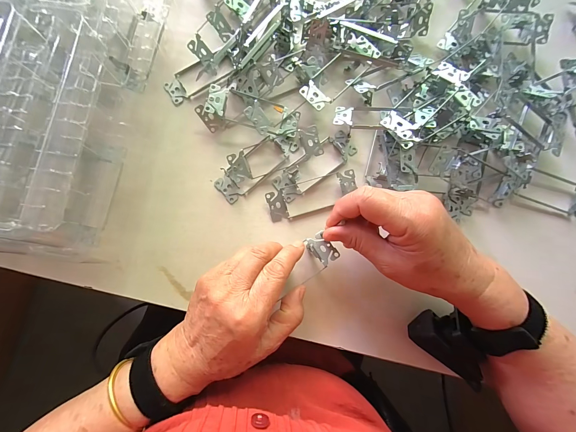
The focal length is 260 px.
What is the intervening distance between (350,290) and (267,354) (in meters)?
0.111

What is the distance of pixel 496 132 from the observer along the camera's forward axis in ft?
0.913

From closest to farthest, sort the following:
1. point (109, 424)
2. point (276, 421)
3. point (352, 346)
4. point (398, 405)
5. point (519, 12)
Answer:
point (276, 421) → point (109, 424) → point (352, 346) → point (519, 12) → point (398, 405)

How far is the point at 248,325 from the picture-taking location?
20.6cm

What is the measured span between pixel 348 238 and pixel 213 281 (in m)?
0.126

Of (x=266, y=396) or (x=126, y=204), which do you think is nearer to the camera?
(x=266, y=396)

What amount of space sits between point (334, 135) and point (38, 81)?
28.5 cm

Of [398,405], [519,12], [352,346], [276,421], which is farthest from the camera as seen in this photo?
[398,405]

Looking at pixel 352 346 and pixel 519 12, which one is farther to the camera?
pixel 519 12

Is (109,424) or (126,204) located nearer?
(109,424)

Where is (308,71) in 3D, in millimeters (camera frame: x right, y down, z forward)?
(24, -167, 300)

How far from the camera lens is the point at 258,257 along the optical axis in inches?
9.13

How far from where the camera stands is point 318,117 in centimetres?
31.8

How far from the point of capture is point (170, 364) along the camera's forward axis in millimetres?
226

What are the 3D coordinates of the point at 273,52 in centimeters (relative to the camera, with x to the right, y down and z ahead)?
(-1.8, -20.5, 32.6)

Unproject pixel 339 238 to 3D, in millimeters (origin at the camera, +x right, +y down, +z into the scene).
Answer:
(46, 20, 235)

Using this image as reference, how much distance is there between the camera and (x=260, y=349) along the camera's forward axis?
0.759 feet

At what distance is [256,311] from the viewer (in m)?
0.210

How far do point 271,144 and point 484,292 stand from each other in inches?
10.00

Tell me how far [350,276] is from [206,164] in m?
0.212

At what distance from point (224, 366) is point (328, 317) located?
0.120 metres

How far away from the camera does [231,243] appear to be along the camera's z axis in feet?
0.978

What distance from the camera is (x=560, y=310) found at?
0.293 metres
